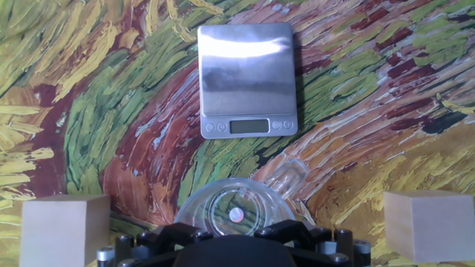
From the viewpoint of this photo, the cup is 358 mm away.
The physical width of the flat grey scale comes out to 105 mm.
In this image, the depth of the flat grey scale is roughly 366 mm.
